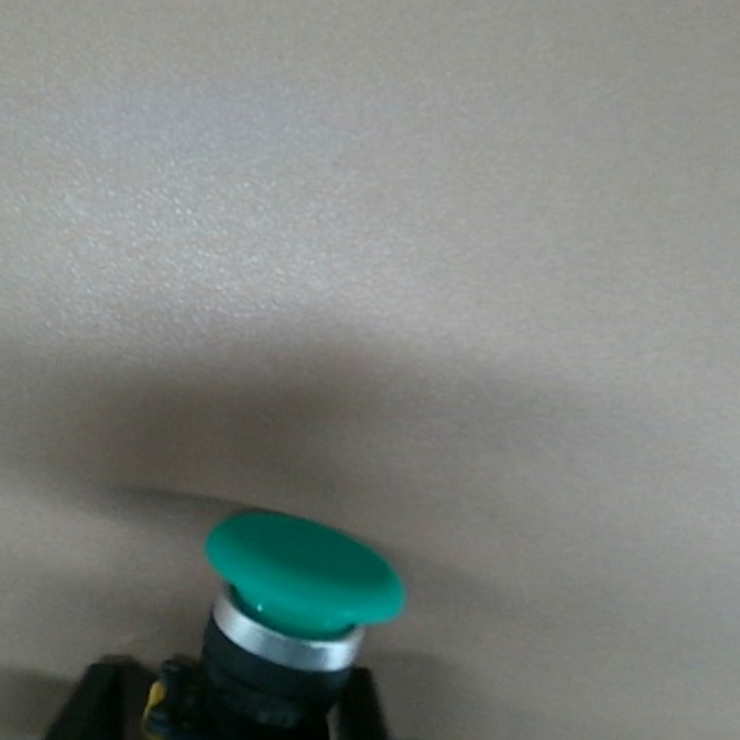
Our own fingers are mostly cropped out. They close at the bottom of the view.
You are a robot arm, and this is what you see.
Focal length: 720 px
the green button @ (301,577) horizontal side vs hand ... right
